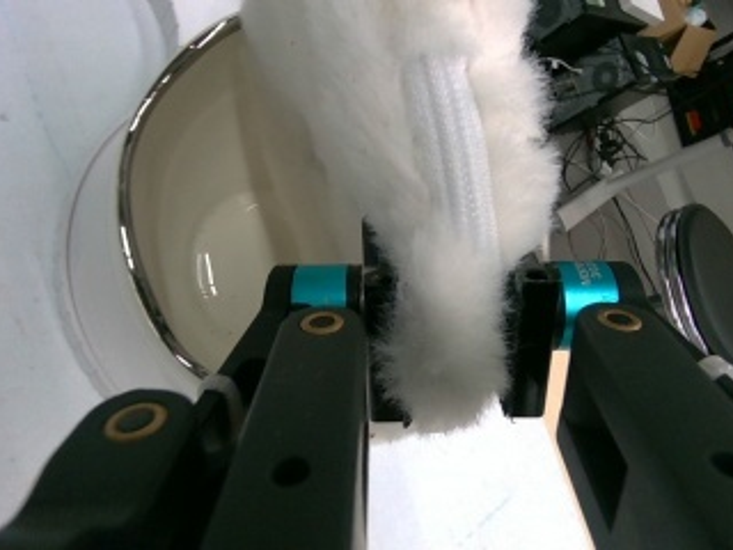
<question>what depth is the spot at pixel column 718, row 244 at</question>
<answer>That's 83.6 centimeters.</answer>
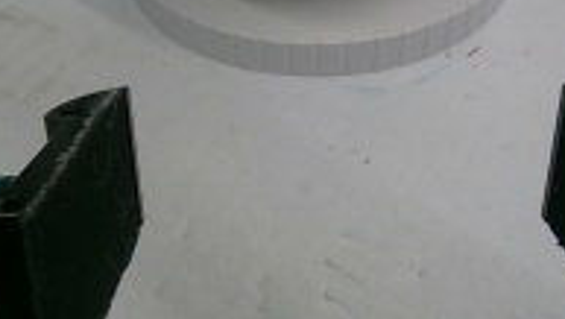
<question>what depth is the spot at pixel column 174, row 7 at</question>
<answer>That's 23.9 centimeters.</answer>
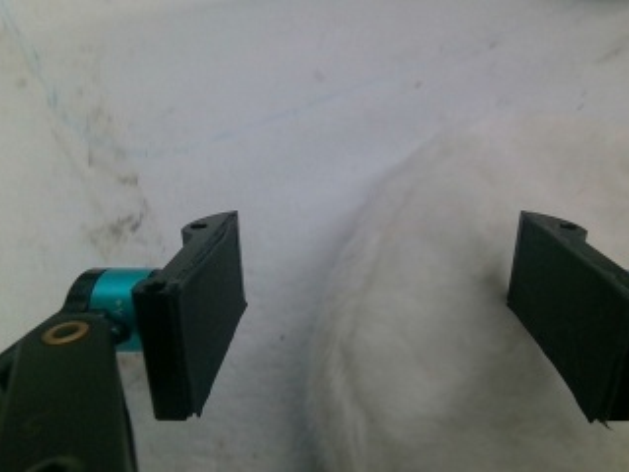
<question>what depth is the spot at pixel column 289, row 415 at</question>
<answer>That's 10.3 centimeters.</answer>
